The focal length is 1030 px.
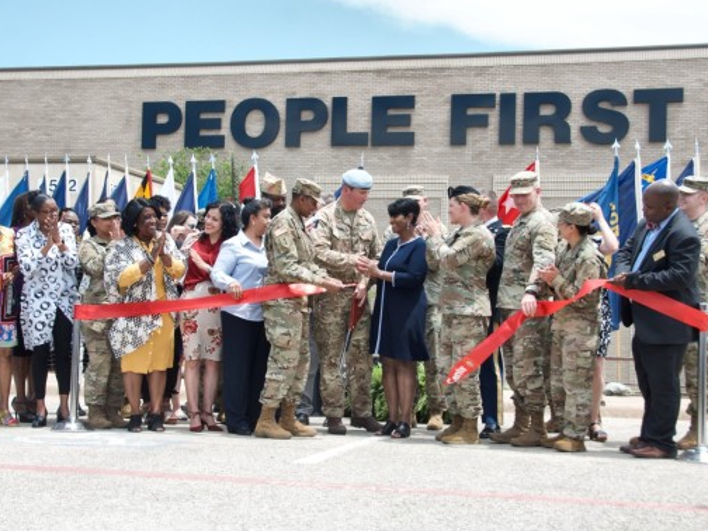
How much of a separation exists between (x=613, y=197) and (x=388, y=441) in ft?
24.6

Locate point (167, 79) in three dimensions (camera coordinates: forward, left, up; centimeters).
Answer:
(3304, 598, 598)

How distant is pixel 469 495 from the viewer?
581cm

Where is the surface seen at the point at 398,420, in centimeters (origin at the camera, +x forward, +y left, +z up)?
(886, -38, -134)

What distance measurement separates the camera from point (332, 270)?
29.4 ft

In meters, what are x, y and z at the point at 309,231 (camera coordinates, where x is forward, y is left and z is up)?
(9.05, 0.39, 0.30)

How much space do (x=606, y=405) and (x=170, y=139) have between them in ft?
72.8

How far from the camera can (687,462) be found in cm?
747

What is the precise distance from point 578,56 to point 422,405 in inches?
859

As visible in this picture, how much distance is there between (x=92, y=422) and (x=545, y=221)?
428 cm

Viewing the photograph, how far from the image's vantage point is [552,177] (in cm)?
2995

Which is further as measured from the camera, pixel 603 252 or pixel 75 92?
pixel 75 92

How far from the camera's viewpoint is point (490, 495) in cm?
583

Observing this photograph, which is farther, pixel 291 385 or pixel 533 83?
pixel 533 83

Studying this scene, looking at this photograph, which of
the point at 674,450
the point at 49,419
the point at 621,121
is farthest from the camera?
the point at 621,121

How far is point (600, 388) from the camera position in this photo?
9.70 meters

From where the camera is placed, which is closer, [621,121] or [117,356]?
[117,356]

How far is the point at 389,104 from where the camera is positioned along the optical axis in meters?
31.3

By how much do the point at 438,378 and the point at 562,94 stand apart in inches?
855

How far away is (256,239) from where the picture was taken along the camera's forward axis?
9033mm

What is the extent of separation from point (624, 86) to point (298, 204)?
23245mm

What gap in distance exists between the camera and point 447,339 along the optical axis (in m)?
8.39

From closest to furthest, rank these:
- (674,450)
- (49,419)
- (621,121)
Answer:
(674,450) → (49,419) → (621,121)
